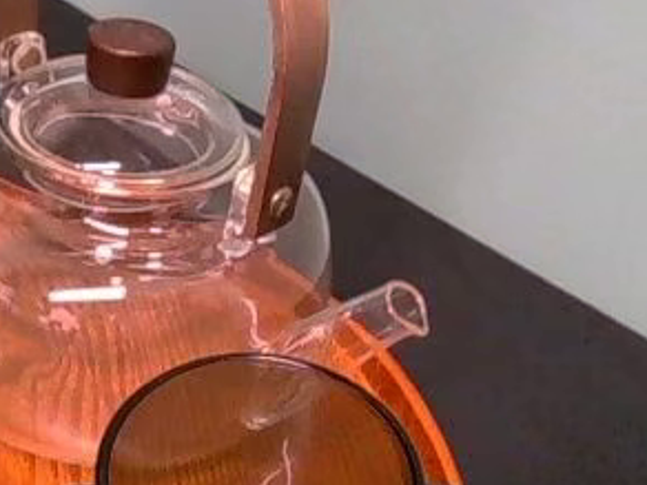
Input: What's the camera depth reading for pixel 468,242? Answer in millimetres.
Output: 439 millimeters.
Input: Seen from the camera, which is farther off, pixel 543,98 or pixel 63,207?
Output: Pixel 543,98.
Input: Which is more close to camera, pixel 80,218 or pixel 493,125?
Output: Pixel 80,218.
Input: What's the 3D distance pixel 468,242 to pixel 543,98? Answer in millimetres.
Output: 77 millimeters.
Input: What distance separates pixel 80,218 from pixel 63,207? Answer in millimetres.
Output: 6 millimeters.
Input: Please compute the straight-line distance between pixel 493,125 and pixel 446,320. Answer in millimetres.
Output: 106 millimeters.
Input: Give me the depth of pixel 612,180. Answer in millimetres.
Output: 399 millimeters.
Input: How far away from the viewer does pixel 446,320 sit? Answer in millimetres.
Output: 381 millimeters.
